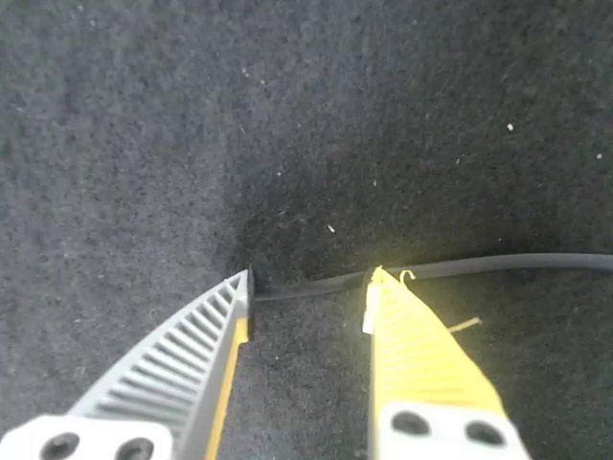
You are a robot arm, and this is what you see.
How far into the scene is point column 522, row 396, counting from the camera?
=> 5.3 inches.
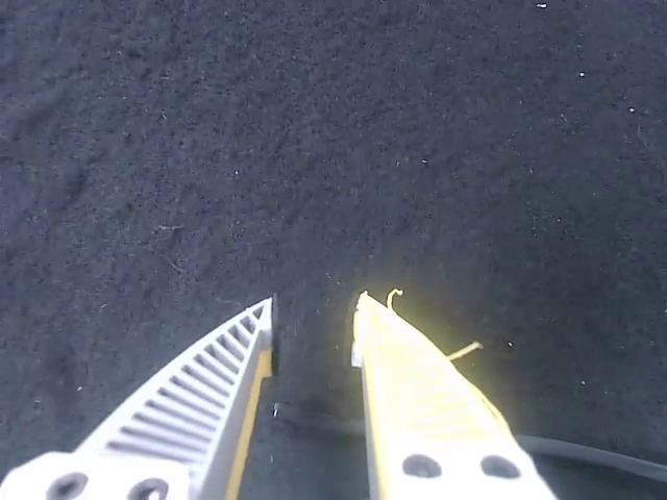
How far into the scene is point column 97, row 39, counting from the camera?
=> 8.0 inches.
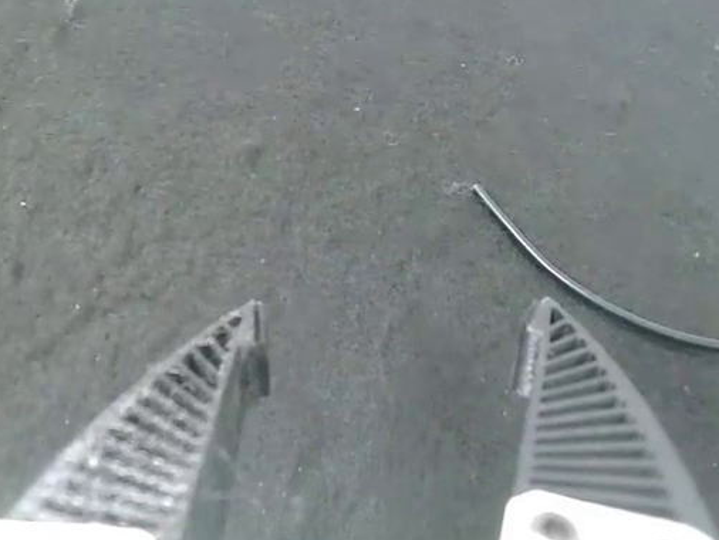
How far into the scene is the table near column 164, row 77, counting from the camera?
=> 9.6 inches.
